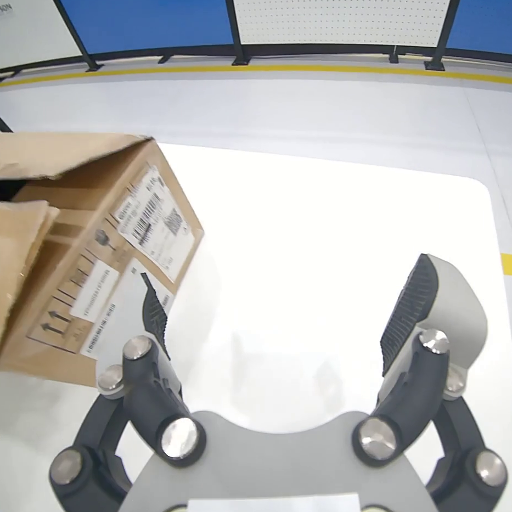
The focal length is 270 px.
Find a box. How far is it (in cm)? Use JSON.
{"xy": [61, 227], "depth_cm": 21.6}
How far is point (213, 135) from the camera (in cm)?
162.5
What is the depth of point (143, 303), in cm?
9.6
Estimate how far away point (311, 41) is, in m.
1.996
